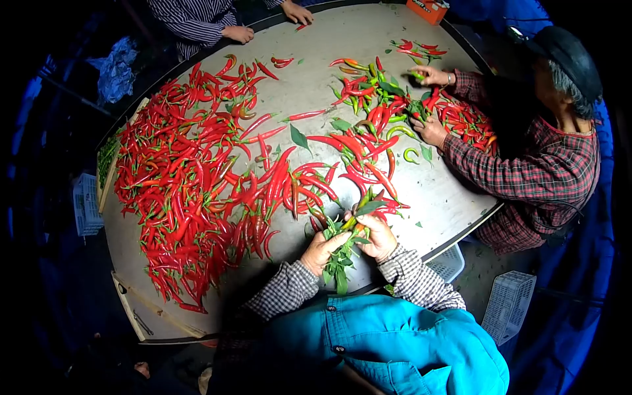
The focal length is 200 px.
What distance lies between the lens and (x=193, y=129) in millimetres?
639

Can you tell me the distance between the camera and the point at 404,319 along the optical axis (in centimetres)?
22.8

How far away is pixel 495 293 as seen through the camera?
3.714 feet

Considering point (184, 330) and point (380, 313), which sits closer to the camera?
point (380, 313)

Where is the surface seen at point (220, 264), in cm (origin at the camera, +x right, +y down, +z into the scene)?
(-30.5, 20.3, 56.1)

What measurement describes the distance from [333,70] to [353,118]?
22.6cm

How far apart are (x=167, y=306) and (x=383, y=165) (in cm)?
95.6

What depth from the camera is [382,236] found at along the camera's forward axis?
0.376 metres

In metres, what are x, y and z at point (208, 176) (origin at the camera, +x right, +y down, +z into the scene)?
(-0.333, -0.071, 0.554)

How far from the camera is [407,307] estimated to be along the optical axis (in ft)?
0.853

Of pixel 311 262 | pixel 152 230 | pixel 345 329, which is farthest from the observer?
pixel 152 230

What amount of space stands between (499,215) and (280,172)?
0.804 m

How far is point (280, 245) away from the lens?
1.913 feet

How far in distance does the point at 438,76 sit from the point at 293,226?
68.2 cm

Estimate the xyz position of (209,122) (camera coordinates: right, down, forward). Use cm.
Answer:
(-39.8, -28.6, 62.8)

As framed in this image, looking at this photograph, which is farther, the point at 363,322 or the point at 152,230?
the point at 152,230

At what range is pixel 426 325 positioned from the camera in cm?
21.5

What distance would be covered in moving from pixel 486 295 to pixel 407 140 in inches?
67.46

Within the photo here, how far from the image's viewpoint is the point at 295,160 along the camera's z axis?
0.606 m

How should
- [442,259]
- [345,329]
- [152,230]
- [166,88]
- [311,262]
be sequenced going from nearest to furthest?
1. [345,329]
2. [311,262]
3. [152,230]
4. [166,88]
5. [442,259]

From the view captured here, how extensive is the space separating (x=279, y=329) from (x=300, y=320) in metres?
0.036

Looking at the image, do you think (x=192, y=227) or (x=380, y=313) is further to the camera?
(x=192, y=227)

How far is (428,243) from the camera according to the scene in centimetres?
54.9
